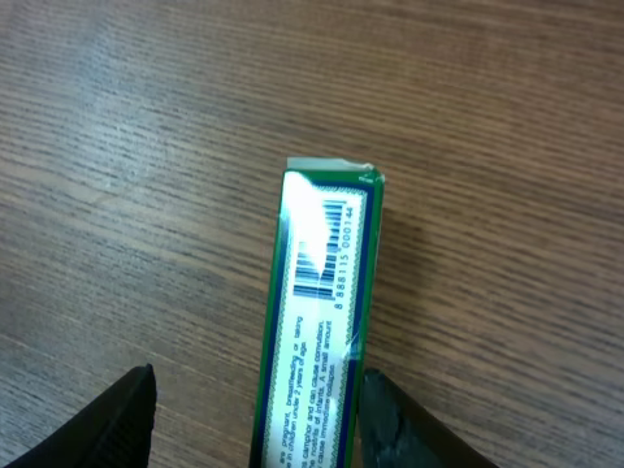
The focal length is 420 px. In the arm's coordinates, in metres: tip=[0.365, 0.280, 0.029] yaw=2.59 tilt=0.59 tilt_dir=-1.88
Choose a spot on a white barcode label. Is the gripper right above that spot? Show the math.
White barcode label: pixel (325, 208)
Spot straight below the gripper: (256, 385)
Error right in the image ≈ 0.016 m
Error up in the image ≈ 0.040 m
Image right, in the arm's axes = (cos(yaw), sin(yaw)) = (cos(2.59), sin(2.59)) = (-0.852, 0.524)
Image up, in the arm's axes = (-sin(yaw), cos(yaw)) = (-0.524, -0.852)
Move = error right × image right + error up × image up = 0.016 × (-0.852, 0.524) + 0.040 × (-0.524, -0.852) = (-0.035, -0.026) m
New position = tip + move = (0.365, 0.280) + (-0.035, -0.026) = (0.330, 0.254) m
Distance to move = √((-0.035)² + (-0.026)²) = 0.044 m
Lined up (within 0.02 m)? 0.044 ≥ 0.02, so no
